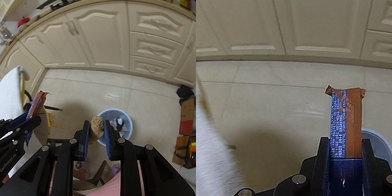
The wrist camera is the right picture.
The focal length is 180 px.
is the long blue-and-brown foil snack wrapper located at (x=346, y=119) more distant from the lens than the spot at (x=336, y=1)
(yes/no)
no

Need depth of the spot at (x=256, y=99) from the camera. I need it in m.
Roughly 0.977 m.

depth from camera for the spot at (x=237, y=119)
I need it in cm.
94.2 cm or so.

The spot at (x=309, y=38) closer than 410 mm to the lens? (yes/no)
no

